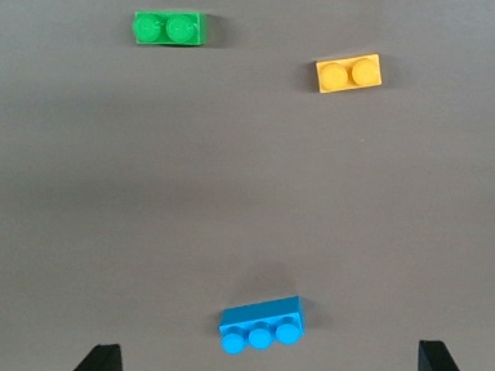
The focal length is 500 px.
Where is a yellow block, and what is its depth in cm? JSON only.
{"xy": [359, 72], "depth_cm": 49.0}
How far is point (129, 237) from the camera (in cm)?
58.4
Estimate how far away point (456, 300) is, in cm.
60.8
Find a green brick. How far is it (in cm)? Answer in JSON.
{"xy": [155, 27], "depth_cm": 47.2}
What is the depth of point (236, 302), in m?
0.607
